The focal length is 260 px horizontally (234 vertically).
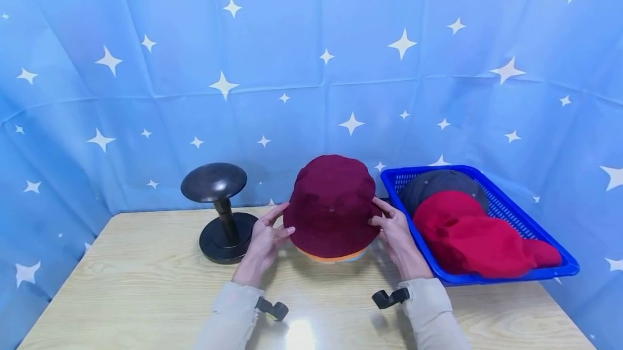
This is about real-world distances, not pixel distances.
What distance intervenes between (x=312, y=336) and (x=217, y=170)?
378 millimetres

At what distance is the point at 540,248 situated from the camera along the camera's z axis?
1.607 feet

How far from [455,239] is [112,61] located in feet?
2.464

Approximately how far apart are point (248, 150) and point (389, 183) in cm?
36.7

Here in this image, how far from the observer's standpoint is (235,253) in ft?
1.979

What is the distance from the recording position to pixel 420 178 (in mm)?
646

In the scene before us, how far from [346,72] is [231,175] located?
1.119 feet

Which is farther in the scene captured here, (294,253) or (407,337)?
(294,253)

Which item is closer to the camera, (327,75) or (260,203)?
(327,75)

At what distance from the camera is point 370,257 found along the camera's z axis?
609mm

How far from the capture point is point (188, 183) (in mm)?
477

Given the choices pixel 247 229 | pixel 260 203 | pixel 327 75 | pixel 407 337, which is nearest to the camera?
pixel 407 337

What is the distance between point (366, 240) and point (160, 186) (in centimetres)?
54.1

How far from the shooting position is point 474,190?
23.71 inches

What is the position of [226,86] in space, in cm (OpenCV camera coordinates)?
(-17.6, -20.3, 53.6)

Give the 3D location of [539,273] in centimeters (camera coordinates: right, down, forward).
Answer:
(37.6, 18.2, 45.2)

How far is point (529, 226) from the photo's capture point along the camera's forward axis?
0.567 meters

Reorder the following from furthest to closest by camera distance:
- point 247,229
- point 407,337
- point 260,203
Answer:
point 260,203 > point 247,229 > point 407,337

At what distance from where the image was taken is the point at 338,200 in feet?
1.515

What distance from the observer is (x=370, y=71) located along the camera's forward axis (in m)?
0.564

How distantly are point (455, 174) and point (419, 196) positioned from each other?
0.311 ft

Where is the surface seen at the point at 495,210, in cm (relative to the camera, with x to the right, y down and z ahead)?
(42.9, 9.1, 63.2)
